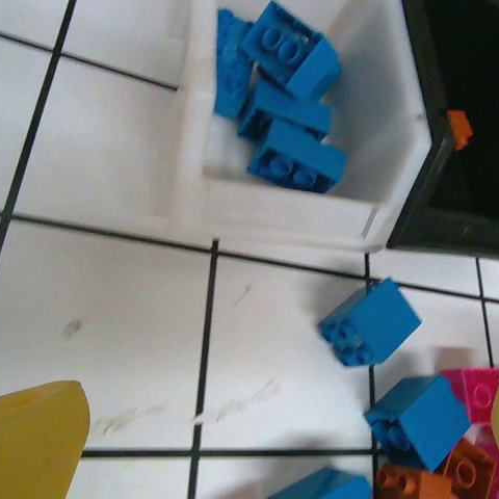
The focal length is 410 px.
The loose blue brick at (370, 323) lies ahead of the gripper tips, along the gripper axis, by 10.7 cm.
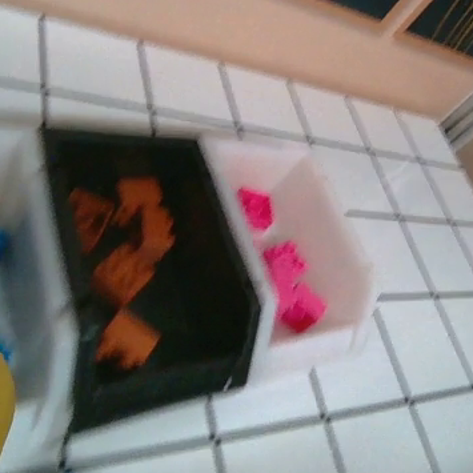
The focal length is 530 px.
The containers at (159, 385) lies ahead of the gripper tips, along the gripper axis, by 15.8 cm.
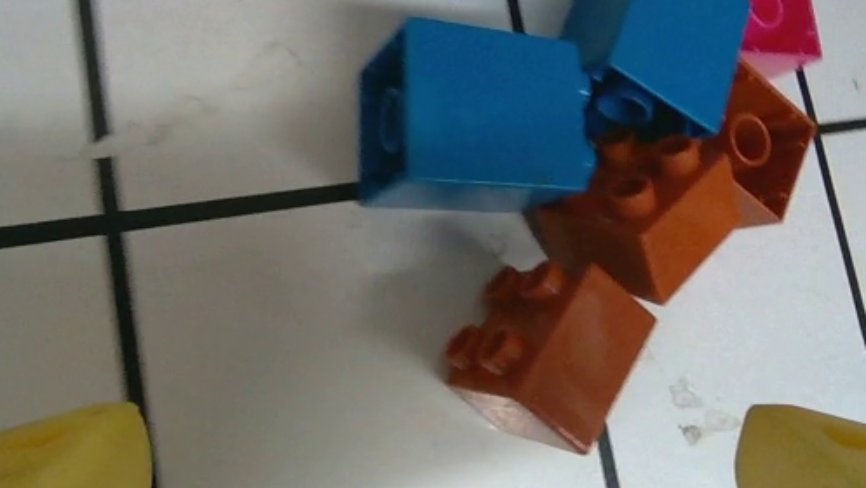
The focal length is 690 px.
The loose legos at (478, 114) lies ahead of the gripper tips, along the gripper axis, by 5.5 cm.
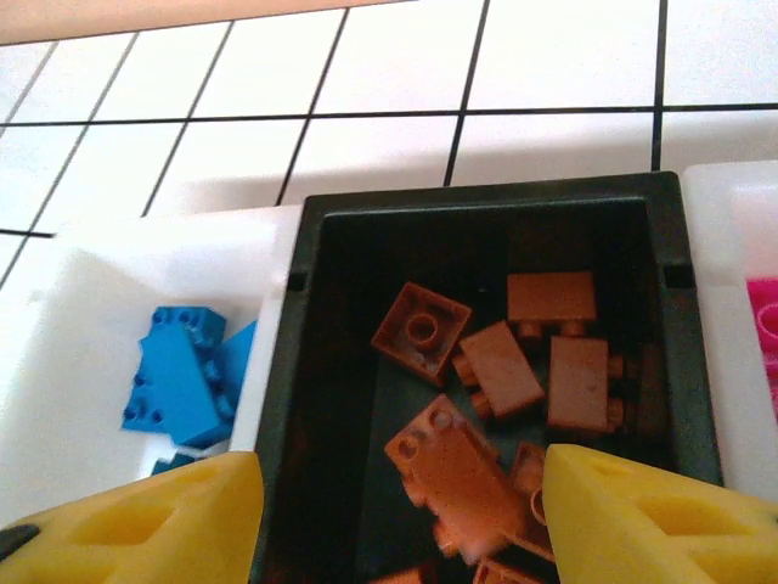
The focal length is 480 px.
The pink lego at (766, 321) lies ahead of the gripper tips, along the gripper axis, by 7.7 cm.
